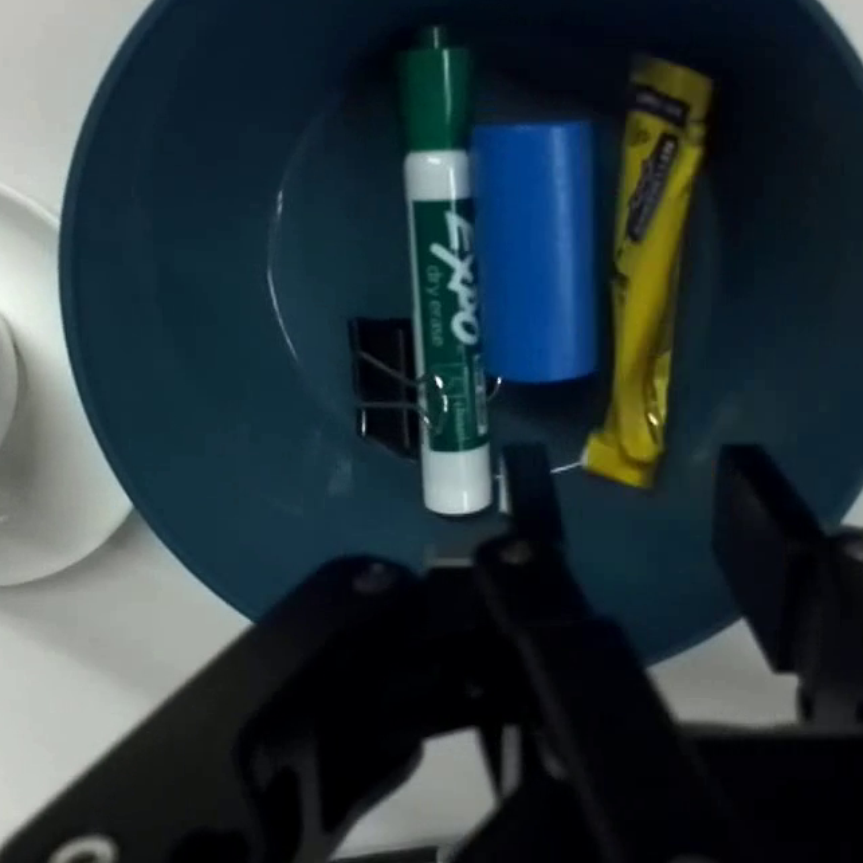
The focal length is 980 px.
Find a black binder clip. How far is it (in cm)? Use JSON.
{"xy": [385, 388], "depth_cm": 26.3}
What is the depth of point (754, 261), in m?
0.243
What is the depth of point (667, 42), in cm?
21.5
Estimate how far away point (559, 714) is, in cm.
8.9
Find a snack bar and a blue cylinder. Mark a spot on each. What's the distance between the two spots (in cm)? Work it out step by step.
Snack bar: pixel (656, 259), depth ≈ 24.1 cm
Blue cylinder: pixel (538, 252), depth ≈ 23.2 cm
Offset across the image ≈ 3.0 cm
Depth offset = 24.1 - 23.2 = 0.9 cm
Straight-line distance = √(offset across the image² + depth offset²) = √(3.0² + 0.9²) = 3.1 cm
